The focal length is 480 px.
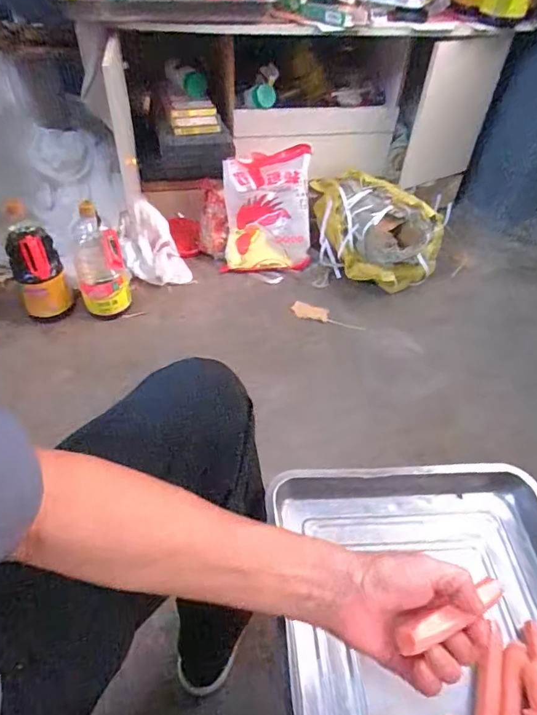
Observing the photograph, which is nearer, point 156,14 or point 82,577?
point 82,577

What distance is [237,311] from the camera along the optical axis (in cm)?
122.0

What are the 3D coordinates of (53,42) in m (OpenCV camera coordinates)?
(-0.481, -0.709, 1.031)

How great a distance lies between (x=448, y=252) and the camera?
1.386 m

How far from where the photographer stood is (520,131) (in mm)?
1372

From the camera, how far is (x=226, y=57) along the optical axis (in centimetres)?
111.3

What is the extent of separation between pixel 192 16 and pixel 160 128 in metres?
0.284

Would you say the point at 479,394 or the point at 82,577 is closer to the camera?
the point at 82,577

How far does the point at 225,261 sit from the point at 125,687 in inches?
37.91

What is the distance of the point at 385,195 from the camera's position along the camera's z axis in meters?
1.259

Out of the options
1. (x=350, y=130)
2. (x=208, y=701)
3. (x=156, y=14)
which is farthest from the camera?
(x=350, y=130)

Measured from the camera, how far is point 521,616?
0.536 m

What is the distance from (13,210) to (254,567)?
3.058ft

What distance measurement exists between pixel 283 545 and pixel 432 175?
53.82 inches

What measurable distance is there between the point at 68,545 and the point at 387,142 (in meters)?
1.335

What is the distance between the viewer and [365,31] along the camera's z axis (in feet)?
3.582

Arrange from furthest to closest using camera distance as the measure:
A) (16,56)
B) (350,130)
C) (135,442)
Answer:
(350,130) > (16,56) > (135,442)

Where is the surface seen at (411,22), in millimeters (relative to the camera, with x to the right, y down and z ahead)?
(341, -797, 1098)

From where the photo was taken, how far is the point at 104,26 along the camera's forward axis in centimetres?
100.7

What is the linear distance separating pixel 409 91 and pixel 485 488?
3.540ft

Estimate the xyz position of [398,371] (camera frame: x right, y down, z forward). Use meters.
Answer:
(0.286, 0.029, 1.053)

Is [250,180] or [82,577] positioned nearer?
[82,577]

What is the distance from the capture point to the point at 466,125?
1362mm
